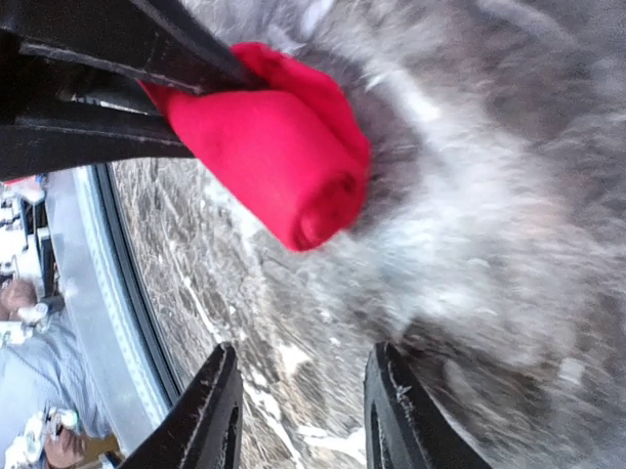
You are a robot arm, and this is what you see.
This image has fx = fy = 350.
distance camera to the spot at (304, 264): 0.111 m
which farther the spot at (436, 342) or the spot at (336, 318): The spot at (336, 318)
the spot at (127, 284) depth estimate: 0.241 m
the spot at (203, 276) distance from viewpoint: 0.156 m
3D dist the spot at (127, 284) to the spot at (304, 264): 0.192 m
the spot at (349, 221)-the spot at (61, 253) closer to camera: The spot at (349, 221)
